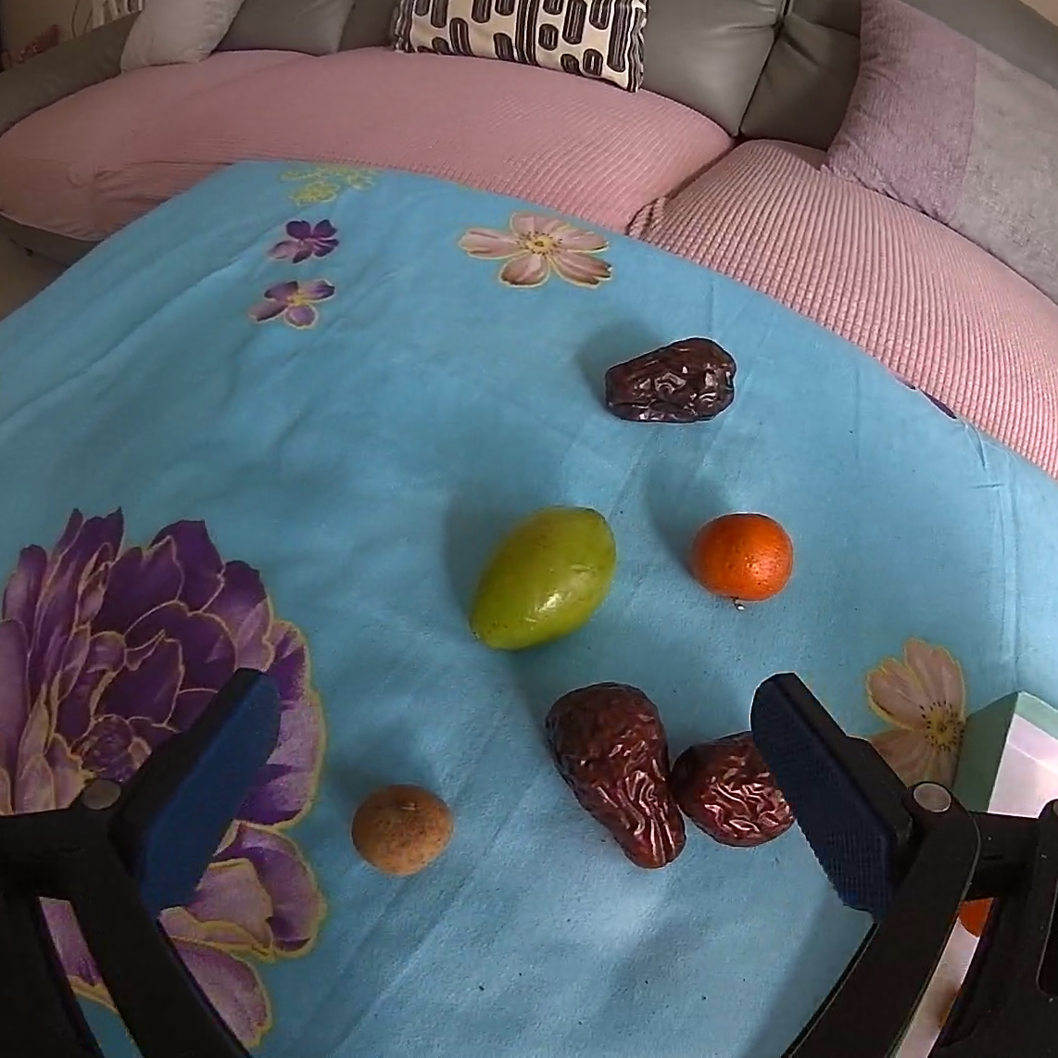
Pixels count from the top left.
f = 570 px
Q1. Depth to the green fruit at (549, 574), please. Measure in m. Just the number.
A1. 0.161

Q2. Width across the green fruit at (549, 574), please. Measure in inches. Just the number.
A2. 1.3

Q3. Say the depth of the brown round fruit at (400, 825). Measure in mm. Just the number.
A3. 123

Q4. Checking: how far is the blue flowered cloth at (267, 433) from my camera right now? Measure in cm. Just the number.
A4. 21.4

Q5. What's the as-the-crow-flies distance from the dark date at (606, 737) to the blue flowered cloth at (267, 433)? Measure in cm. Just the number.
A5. 17.1

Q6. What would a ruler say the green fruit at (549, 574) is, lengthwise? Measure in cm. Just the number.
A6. 5.2

